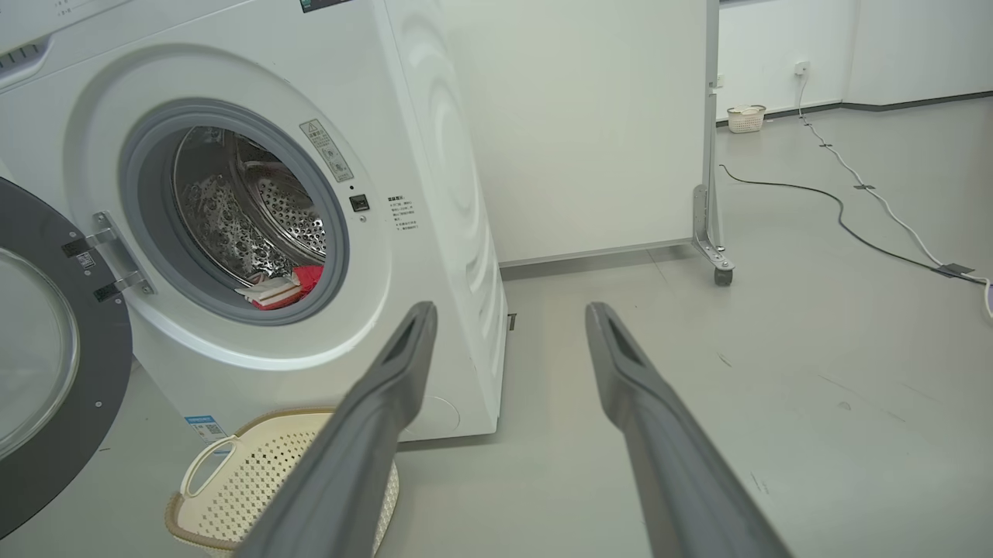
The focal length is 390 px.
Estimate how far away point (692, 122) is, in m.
0.921
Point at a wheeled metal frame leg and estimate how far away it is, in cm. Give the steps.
Pixel: (715, 254)
Endpoints: (693, 195), (723, 285)
Apparent span = sqrt((723 - 693)^2 + (285 - 195)^2) = 95 px
Physical span: about 25.2 cm
Depth = focal length * physical span / apparent span = 390 * 25.2 / 95 = 103.5 cm
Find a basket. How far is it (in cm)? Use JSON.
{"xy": [212, 514], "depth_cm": 53.9}
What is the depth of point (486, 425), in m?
0.651
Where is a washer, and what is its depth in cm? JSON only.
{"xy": [188, 113], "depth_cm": 43.7}
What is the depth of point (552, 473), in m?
0.606
